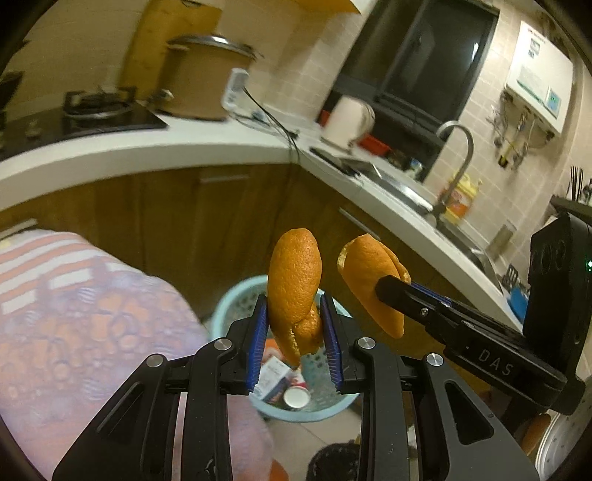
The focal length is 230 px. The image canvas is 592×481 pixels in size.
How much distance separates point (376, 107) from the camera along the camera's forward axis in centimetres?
97.7

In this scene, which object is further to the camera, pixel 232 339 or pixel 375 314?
pixel 375 314

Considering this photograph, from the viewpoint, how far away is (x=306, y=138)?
78.8 centimetres

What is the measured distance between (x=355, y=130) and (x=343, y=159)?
204 mm

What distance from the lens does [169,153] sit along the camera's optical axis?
33.5 cm

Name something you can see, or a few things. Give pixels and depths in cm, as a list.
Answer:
- tap (470, 148): 61.9 cm
- light blue perforated trash basket (230, 306): 34.5 cm

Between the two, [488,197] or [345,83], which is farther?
[345,83]

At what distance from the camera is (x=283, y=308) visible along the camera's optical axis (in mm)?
101

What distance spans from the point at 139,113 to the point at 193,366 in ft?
1.922

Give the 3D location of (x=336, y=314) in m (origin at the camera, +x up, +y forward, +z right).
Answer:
(-0.030, 0.095, 0.018)

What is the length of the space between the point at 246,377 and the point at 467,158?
96.8 cm

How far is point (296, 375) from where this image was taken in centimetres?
43.4

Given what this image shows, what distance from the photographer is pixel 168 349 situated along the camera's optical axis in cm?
19.9

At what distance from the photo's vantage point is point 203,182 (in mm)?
456

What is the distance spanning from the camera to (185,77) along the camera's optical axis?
394 millimetres

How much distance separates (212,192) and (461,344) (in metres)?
0.534

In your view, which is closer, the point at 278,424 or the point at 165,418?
the point at 165,418

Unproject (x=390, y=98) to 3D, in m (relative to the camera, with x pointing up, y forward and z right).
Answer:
(0.760, 0.927, 0.492)
